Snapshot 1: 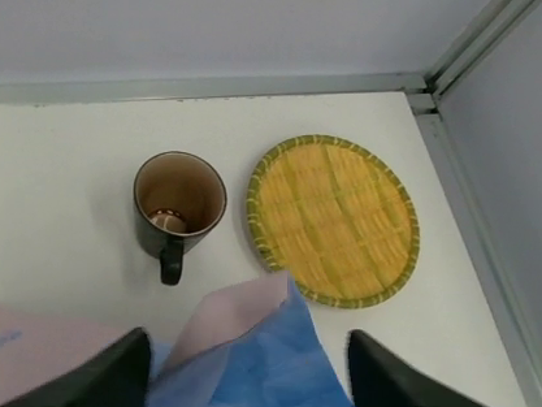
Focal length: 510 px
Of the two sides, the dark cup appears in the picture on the left.
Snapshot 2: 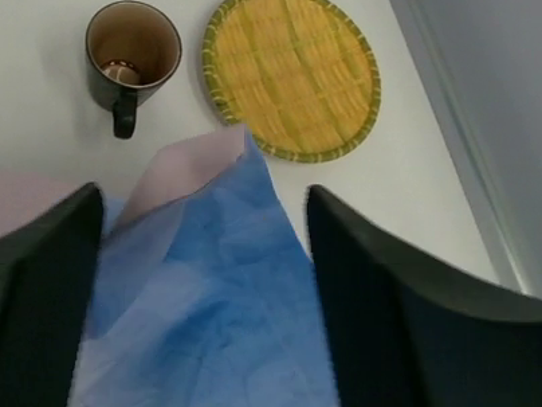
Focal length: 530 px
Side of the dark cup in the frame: left.
